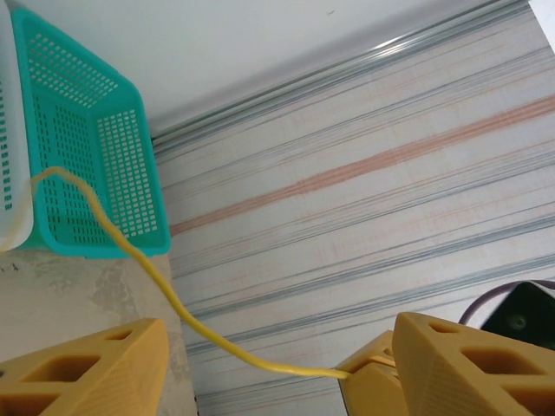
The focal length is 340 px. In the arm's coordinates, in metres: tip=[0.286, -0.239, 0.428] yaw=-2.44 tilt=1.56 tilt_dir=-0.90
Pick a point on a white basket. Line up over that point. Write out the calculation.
White basket: pixel (14, 158)
Going straight down, the gripper lands: left of the picture
Gap right in the picture: about -0.062 m (as if seen from straight overhead; perspective puts the point's pixel right of the landing spot)
Gap up in the picture: about 0.293 m
Picture right, in the arm's axes = (cos(yaw), sin(yaw)) = (cos(-2.44), sin(-2.44)) = (-0.764, -0.645)
Picture up, in the arm's axes = (-sin(yaw), cos(yaw)) = (0.645, -0.764)
Move = gap right * picture right + gap up * picture up = -0.062 * (-0.764, -0.645) + 0.293 * (0.645, -0.764) = (0.236, -0.184) m
Goal = tip + move = (0.286, -0.239) + (0.236, -0.184) = (0.522, -0.423) m
Length of the move = sqrt(0.236^2 + (-0.184)^2) = 0.299 m
Already lined up (within 0.02 m)? 0.299 >= 0.02, so no
